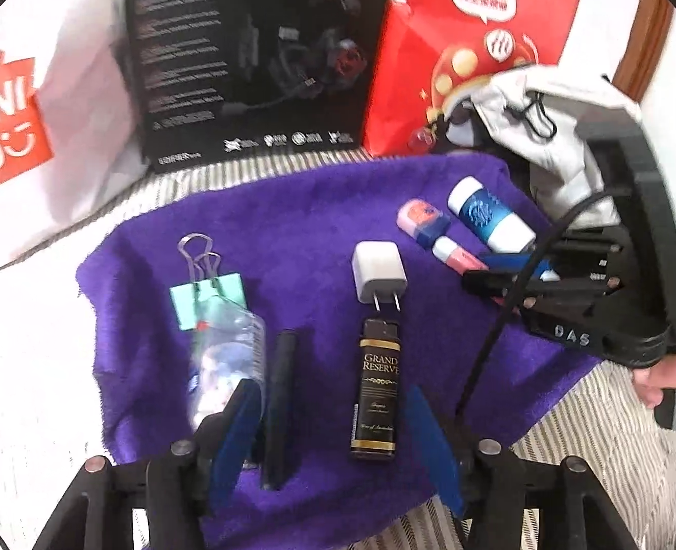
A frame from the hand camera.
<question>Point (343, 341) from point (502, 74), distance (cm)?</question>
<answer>27.1 centimeters</answer>
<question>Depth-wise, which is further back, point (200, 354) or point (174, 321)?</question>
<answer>point (174, 321)</answer>
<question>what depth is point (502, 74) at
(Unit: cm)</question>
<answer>21.5 centimeters</answer>
